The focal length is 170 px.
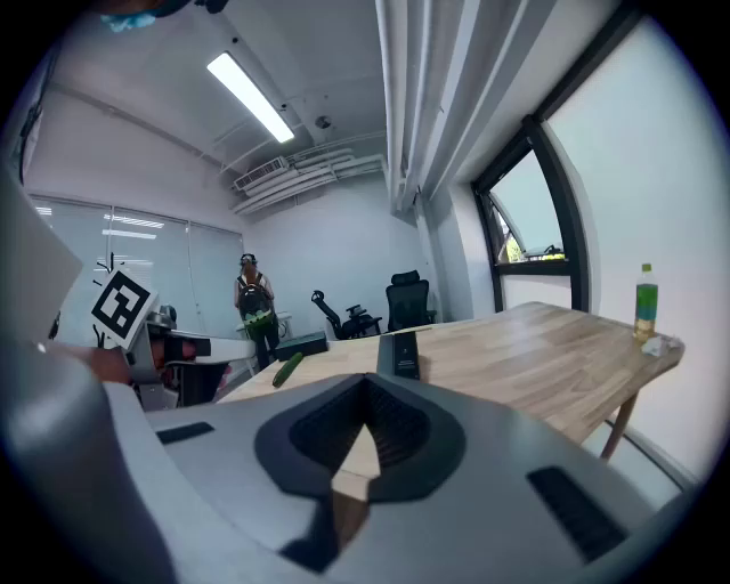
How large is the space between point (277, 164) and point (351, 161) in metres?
1.03

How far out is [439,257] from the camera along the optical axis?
7.026 feet

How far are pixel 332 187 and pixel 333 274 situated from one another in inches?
57.65

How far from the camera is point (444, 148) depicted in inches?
44.60

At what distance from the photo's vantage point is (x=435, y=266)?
207.7 cm

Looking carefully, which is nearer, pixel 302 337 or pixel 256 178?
pixel 302 337

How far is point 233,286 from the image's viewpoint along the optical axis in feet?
7.99

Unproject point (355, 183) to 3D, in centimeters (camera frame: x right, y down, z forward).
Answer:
(-16.2, -175.9, 254.2)

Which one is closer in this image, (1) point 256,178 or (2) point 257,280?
(2) point 257,280

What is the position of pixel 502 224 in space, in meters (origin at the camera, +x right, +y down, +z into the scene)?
(1.290, -0.628, 1.311)

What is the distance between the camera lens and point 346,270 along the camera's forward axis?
2660 mm

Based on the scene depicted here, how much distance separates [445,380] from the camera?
14.90 inches

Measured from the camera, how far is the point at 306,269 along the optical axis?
9.019 ft

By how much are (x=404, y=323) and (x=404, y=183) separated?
1.77 meters

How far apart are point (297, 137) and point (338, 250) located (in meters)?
1.85

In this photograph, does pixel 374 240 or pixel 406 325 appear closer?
pixel 406 325

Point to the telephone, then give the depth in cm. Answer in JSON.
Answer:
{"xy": [399, 354], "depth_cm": 45.3}

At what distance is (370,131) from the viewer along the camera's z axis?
1.94 m
